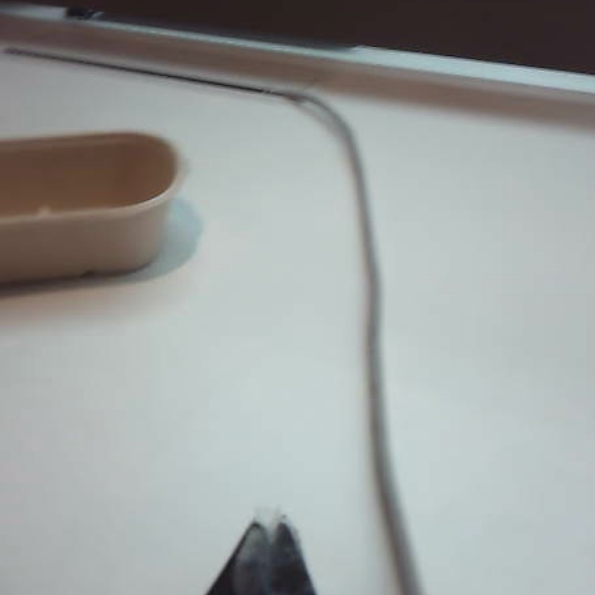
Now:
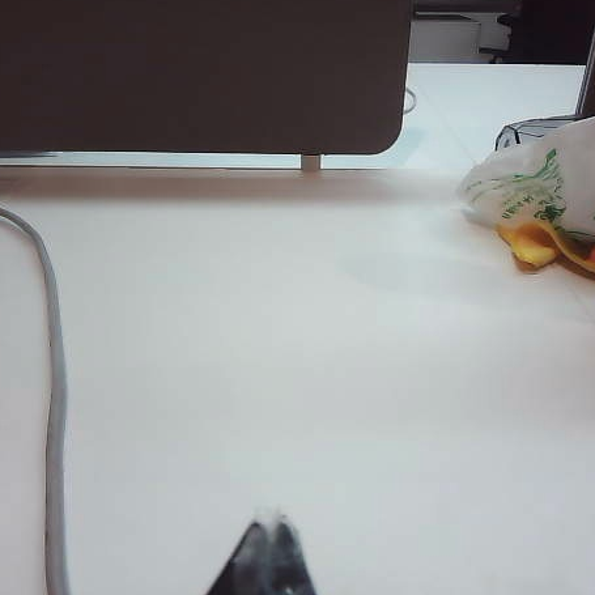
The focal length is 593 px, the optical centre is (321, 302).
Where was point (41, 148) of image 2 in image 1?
[352, 41]
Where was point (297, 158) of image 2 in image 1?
out of view
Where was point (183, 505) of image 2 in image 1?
[507, 436]
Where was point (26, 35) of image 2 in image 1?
out of view
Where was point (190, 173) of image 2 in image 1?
[493, 86]
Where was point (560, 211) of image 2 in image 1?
out of view
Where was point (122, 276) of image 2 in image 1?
[428, 184]
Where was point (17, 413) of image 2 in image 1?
[338, 299]
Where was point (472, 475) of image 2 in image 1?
out of view
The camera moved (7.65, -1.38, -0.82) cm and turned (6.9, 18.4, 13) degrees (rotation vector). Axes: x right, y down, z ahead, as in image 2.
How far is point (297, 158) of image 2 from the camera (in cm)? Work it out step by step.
Same point in image 1: out of view, so can't triangulate
Depth: about 74.4 cm
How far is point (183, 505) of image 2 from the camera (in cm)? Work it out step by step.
Same point in image 1: (507, 436)
Lens distortion: small
Without the rotation = (507, 436) rotated by (-6.9, -18.4, -13) degrees = (347, 480)
Disparity in x = 347 - 183 = 164 px
Pixels from centre = 347 - 321 = 26 px
Depth = (focal length * move right - pixels from centre * move ahead) / disparity = (593 * 7.65 - 26 * (-0.82)) / 164 = (4536.45 - (-21.32)) / 164 = 4557.77 / 164 = 27.8 cm
